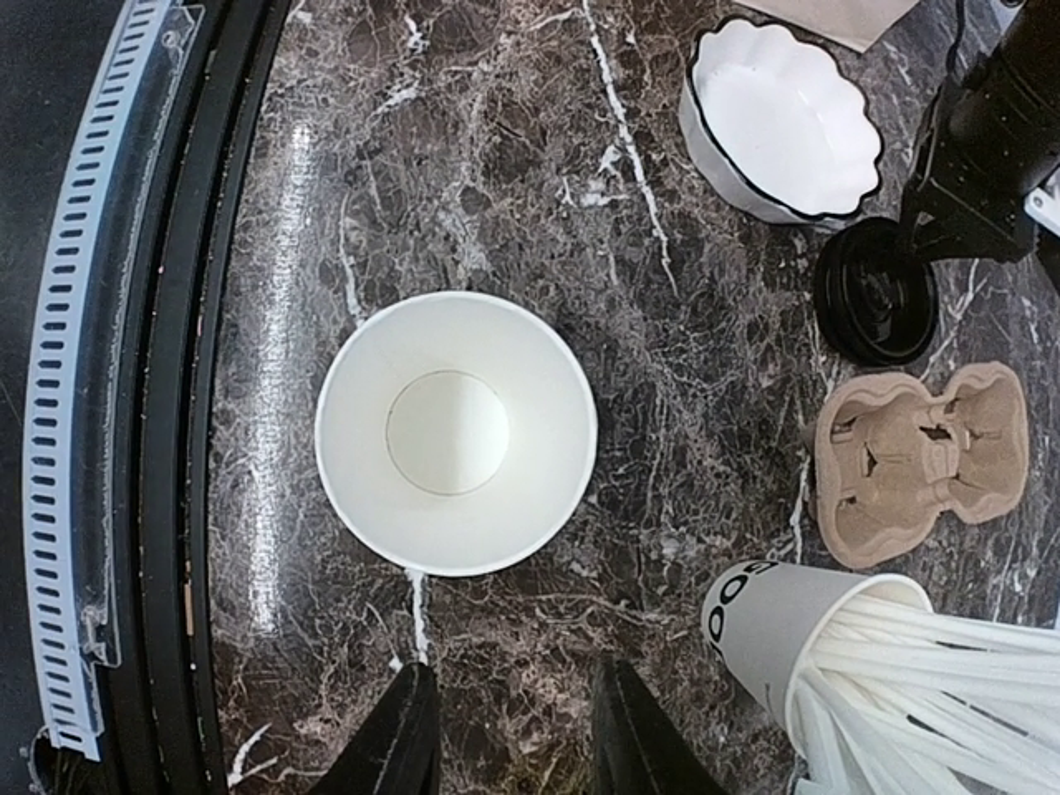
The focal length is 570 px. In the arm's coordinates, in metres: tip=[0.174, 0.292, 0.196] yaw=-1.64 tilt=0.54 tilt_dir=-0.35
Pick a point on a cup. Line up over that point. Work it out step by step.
Cup: at (767, 608)
Going straight down, the gripper lands at: (458, 529)
Offset right in the image ≈ 0.134 m
Offset up in the image ≈ -0.036 m
Image right, in the arm's axes = (cos(yaw), sin(yaw)) = (cos(-1.64), sin(-1.64)) = (-0.069, -0.998)
Image up, in the arm's axes = (-sin(yaw), cos(yaw)) = (0.998, -0.069)
Move = offset right * image right + offset up * image up = 0.134 * (-0.069, -0.998) + (-0.036) * (0.998, -0.069) = (-0.045, -0.131) m
Goal = tip + move = (0.174, 0.292) + (-0.045, -0.131) = (0.129, 0.161) m
Length of the move = sqrt((-0.045)^2 + (-0.131)^2) = 0.139 m
Already lined up (within 0.02 m)? 0.139 >= 0.02, so no
